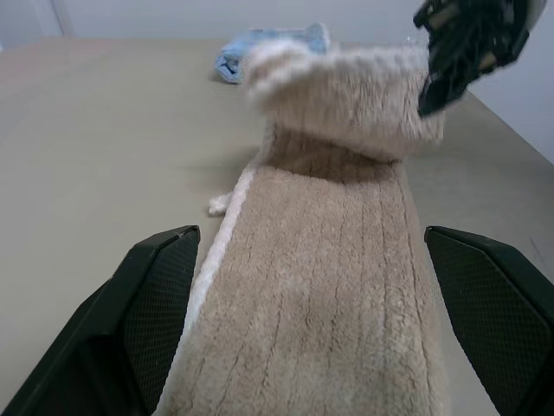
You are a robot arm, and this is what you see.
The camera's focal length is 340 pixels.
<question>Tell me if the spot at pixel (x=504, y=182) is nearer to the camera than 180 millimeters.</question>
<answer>No.</answer>
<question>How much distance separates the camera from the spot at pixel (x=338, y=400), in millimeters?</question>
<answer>Depth: 117 millimeters.</answer>
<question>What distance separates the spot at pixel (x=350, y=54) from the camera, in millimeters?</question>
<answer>It's about 181 millimeters away.</answer>
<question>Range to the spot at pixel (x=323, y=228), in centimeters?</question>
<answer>That's 19.4 centimeters.</answer>
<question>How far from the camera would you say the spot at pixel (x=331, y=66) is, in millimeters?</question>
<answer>Estimated at 179 millimeters.</answer>
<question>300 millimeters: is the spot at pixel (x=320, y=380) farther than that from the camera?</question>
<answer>No.</answer>
